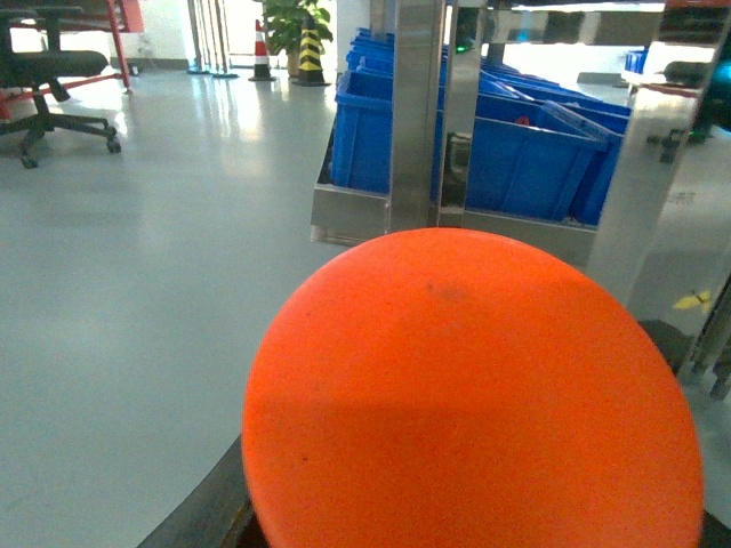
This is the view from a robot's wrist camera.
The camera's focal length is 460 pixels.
nearer the camera, the point at (231, 517) or the point at (438, 175) ... The point at (231, 517)
range to the point at (29, 488) ... 734 millimeters
the point at (442, 438) z-depth ... 63 millimeters
the point at (463, 459) camera range ... 62 millimeters
the point at (593, 123) depth value ... 875 millimeters
the point at (342, 352) observed depth ... 70 millimeters
point-to-point distance the point at (231, 517)–the point at (593, 123) ... 983 millimeters
